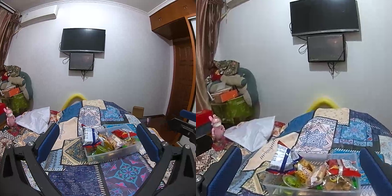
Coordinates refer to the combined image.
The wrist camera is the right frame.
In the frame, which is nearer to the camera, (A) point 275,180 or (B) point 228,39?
(A) point 275,180

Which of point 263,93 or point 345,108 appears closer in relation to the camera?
point 345,108

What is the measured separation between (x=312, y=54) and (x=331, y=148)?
108.8 cm

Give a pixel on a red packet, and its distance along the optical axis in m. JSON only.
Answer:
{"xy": [343, 167], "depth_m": 0.329}

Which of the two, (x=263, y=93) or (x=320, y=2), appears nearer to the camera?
(x=320, y=2)

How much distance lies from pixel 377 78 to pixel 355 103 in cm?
36.6

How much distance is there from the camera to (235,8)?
6.001ft

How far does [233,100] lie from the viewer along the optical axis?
1.65m

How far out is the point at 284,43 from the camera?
165.4cm

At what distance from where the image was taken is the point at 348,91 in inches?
58.32

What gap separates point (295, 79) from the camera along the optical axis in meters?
1.70

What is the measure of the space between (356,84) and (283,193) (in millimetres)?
1355

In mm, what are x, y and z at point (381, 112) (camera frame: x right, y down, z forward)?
(949, 140, 1368)

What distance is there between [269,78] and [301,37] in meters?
0.65

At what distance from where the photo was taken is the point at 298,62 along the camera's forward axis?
64.52 inches

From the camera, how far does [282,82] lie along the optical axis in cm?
177.1

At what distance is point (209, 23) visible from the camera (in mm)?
1753

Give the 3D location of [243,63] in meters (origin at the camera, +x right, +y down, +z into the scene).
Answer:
(-0.733, -0.497, 1.966)
